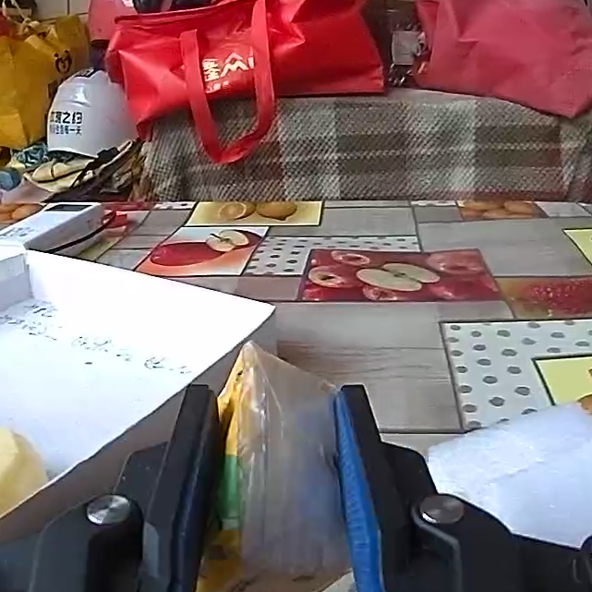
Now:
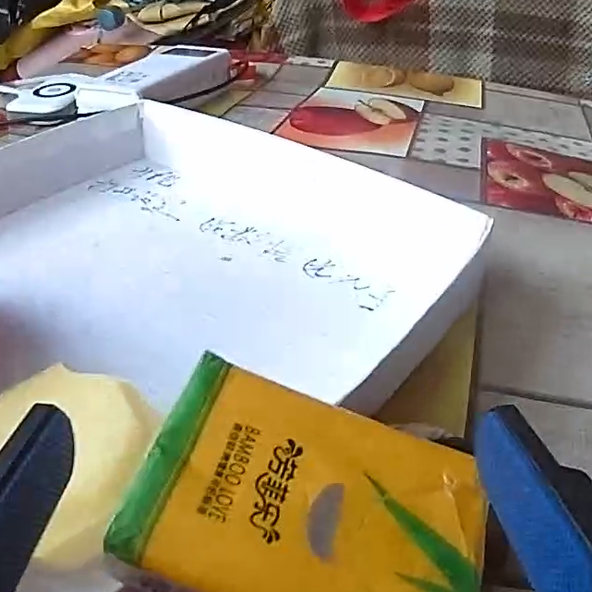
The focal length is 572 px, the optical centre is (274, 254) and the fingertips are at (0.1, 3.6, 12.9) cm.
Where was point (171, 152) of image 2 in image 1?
[48, 290]
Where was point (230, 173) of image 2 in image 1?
[91, 301]
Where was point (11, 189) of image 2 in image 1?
out of view
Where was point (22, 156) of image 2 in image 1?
out of view
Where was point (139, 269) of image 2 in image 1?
[27, 376]
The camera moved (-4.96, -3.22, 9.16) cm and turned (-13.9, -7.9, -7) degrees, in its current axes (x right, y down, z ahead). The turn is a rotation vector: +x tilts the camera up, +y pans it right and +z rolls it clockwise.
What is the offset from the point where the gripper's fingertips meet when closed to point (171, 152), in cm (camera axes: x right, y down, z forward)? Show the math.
In image 1: (48, 290)
Lens distortion: too large to triangulate
Depth by eye ~ 36.5 cm
Right of the camera ~ -6.7 cm
Down from the camera ~ -6.7 cm
Offset = (right, down, depth) - fingertips = (-6.7, -6.7, 36.5) - (0.1, 3.6, 12.9) = (-6.8, -10.3, 23.6) cm
Is that point where the fingertips would close? no
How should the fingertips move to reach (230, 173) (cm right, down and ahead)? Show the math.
In image 1: (91, 301)
Lens distortion: too large to triangulate
Depth by eye ~ 33.3 cm
Right of the camera = (x - centre x) * depth / focal length = (230 - 274) * 33.3 / 572 = -2.6 cm
Down from the camera = (y - centre y) * depth / focal length = (173 - 254) * 33.3 / 572 = -4.7 cm
Offset = (right, down, depth) - fingertips = (-2.6, -4.7, 33.3) - (0.1, 3.6, 12.9) = (-2.7, -8.3, 20.4) cm
Is that point where the fingertips would close? no
